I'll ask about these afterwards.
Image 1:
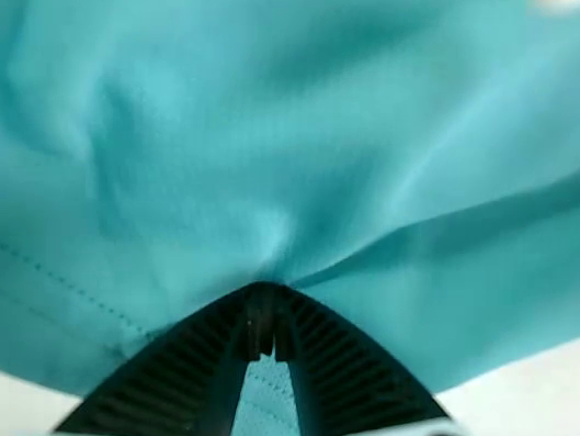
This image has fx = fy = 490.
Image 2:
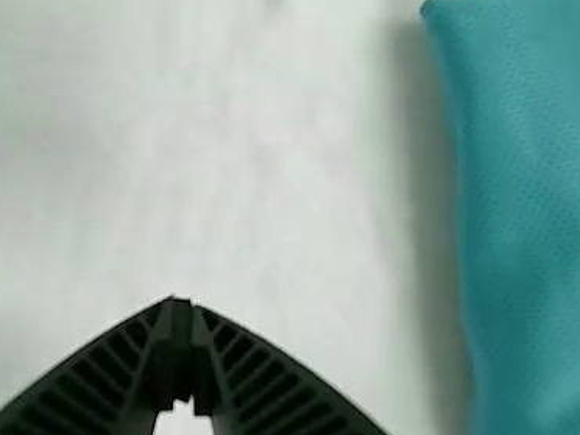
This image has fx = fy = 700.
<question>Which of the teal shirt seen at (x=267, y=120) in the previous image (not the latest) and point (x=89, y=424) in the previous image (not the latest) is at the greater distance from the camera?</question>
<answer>My answer is the teal shirt seen at (x=267, y=120) in the previous image (not the latest).</answer>
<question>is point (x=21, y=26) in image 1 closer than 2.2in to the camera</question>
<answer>no</answer>
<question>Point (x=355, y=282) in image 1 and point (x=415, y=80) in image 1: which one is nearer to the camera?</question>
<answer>That's point (x=415, y=80) in image 1.</answer>
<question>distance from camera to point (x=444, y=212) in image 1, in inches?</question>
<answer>Roughly 5.0in from the viewpoint.</answer>
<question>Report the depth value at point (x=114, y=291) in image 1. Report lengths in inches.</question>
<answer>4.7in, roughly.</answer>
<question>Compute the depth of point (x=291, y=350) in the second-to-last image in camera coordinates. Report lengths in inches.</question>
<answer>It's 4.2in away.</answer>
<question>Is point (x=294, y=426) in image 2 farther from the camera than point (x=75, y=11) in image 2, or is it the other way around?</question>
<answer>Point (x=75, y=11) in image 2, it's more distant.</answer>
